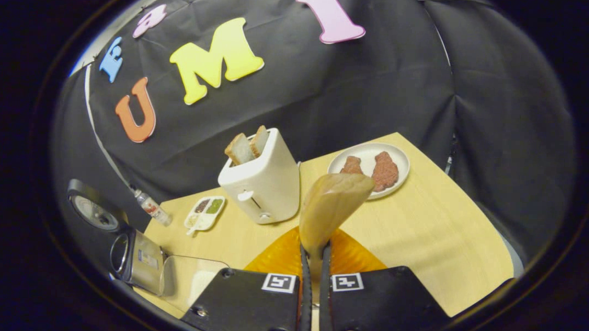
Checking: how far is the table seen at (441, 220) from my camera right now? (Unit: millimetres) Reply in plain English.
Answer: The range from the camera to the table seen at (441, 220) is 216 millimetres.
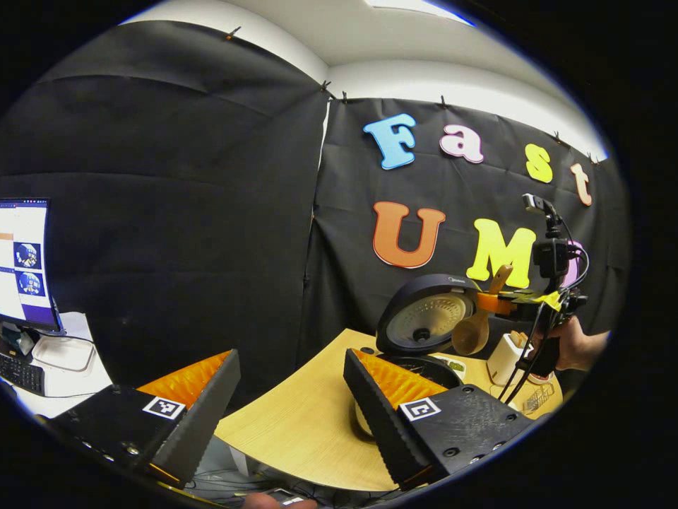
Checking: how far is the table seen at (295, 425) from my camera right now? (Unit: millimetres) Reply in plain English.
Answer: The range from the camera to the table seen at (295, 425) is 331 millimetres.
